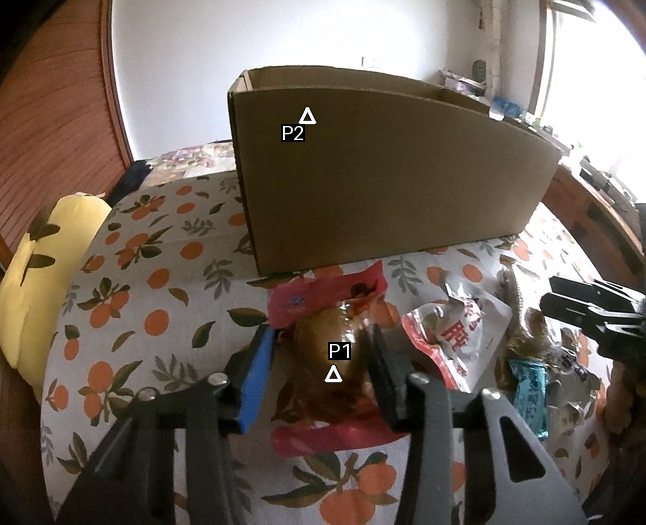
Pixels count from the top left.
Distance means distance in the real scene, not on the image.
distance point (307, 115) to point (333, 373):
107 mm.
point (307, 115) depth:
93 mm.
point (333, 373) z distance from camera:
89 mm.
